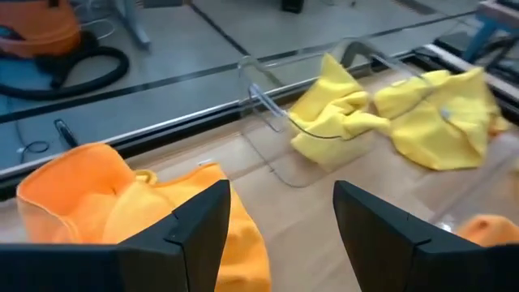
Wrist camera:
<question>If the orange towel seen at (91,202) were pushed sideways toward the image's nearest edge, would it go right or left?
A) right
B) left</question>
<answer>B</answer>
<question>Would turning the camera left swing it away from or toward the orange towel seen at (91,202)?
A) away from
B) toward</question>
<answer>B</answer>
